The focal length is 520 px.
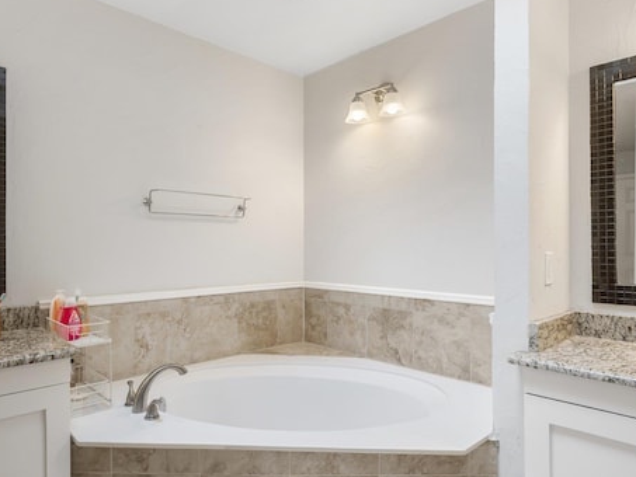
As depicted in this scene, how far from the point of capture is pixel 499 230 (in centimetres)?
199

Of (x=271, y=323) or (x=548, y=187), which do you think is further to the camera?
(x=271, y=323)

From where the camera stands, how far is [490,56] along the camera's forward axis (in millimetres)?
2570

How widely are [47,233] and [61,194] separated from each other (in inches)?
7.7

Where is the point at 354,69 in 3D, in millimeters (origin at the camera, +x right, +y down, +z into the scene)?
(223, -1045, 3197)

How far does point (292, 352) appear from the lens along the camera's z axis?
316 centimetres

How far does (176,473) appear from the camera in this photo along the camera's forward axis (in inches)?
75.6

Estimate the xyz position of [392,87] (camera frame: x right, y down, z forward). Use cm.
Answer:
(42, -85, 292)

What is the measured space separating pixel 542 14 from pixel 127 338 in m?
2.34

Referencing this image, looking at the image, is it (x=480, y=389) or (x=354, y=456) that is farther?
(x=480, y=389)

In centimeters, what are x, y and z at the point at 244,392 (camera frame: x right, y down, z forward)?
(-40, 83, 279)

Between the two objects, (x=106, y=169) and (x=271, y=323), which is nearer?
(x=106, y=169)

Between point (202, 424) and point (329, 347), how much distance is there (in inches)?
52.6

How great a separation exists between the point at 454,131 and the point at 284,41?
3.64 feet

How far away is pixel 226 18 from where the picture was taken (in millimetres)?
2712

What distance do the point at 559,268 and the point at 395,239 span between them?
103 cm

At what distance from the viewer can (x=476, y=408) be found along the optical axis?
2273mm

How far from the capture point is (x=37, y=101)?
231cm

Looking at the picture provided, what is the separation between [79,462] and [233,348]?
1204 mm

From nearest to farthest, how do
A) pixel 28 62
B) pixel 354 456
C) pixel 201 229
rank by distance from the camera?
pixel 354 456
pixel 28 62
pixel 201 229

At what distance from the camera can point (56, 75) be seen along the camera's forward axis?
2.38m

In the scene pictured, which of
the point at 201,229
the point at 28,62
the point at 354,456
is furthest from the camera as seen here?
the point at 201,229

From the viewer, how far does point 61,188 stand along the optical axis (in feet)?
7.84
